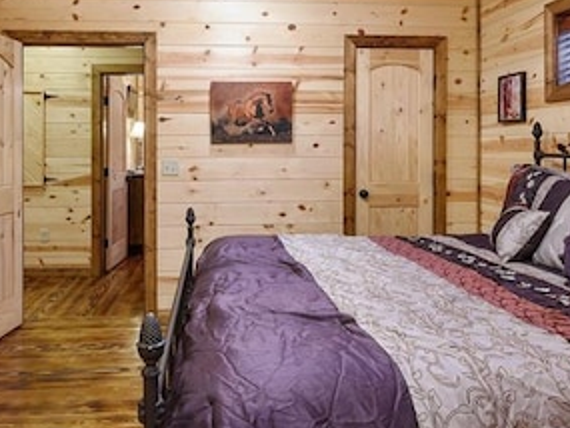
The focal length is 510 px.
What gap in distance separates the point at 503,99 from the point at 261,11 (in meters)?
1.83

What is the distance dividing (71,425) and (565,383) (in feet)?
6.75

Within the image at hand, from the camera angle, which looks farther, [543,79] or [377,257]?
[543,79]

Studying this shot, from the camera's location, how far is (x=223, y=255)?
2.26 m

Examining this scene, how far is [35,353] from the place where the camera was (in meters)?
3.13

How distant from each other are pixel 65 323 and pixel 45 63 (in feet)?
9.38

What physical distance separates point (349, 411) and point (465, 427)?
0.23 meters

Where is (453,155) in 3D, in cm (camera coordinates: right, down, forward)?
(127, -48, 402)

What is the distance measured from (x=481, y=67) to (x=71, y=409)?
3.56m

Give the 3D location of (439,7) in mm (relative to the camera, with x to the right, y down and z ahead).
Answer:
(1163, -1602, 3871)

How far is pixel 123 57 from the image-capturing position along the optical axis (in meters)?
4.96

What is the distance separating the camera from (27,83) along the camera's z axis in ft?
16.4

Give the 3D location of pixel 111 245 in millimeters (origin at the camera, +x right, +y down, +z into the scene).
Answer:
(-1807, 297, 5168)

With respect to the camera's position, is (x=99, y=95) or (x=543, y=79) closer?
(x=543, y=79)

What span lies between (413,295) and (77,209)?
4.33m

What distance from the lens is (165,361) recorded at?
121 cm

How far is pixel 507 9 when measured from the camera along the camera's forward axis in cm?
359

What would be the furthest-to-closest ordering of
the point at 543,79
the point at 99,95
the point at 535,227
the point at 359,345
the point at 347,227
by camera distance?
the point at 99,95
the point at 347,227
the point at 543,79
the point at 535,227
the point at 359,345

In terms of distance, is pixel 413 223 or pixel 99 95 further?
pixel 99 95

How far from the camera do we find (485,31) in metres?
3.86

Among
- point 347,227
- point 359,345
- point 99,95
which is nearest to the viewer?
point 359,345

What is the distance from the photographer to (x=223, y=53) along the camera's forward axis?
3.65 metres

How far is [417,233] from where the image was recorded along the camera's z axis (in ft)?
13.4
